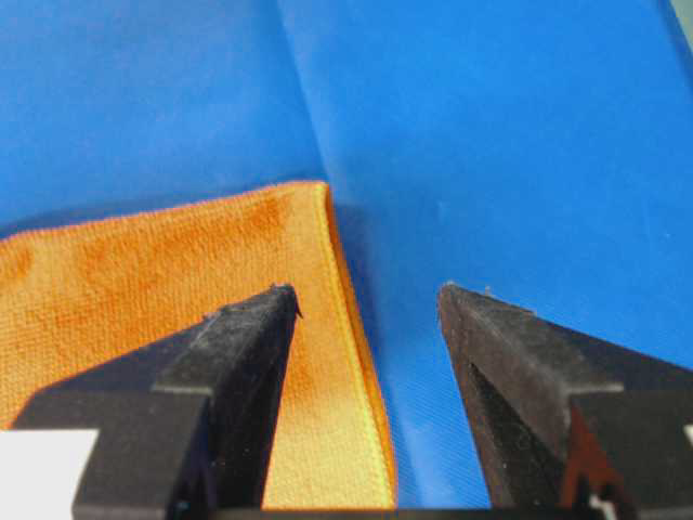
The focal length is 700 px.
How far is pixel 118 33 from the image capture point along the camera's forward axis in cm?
29.1

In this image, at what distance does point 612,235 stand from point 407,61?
11.3 cm

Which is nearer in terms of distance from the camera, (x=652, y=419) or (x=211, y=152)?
(x=652, y=419)

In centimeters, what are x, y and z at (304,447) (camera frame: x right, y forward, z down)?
(-1.3, 24.5, 6.2)

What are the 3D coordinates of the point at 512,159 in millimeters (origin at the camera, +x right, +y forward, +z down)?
(71, 295, -46)

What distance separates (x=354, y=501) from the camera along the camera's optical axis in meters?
0.242

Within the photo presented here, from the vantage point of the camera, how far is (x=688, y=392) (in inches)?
3.40

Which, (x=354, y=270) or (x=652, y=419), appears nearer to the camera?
(x=652, y=419)

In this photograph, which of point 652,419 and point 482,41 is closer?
point 652,419

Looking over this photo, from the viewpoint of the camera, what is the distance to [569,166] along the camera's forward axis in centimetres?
29.7

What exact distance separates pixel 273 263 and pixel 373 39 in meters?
0.114

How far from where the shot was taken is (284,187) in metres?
0.267

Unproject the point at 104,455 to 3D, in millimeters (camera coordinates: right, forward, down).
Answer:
(-25, 74, 20)

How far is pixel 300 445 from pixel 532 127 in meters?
0.165

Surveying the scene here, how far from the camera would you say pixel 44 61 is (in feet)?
0.928

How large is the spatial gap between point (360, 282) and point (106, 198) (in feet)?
0.333

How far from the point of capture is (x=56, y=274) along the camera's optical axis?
0.250 metres

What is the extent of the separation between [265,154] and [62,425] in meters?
0.212

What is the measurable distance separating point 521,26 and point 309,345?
17.7 cm

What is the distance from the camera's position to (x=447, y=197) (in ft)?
0.936

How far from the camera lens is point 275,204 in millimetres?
265
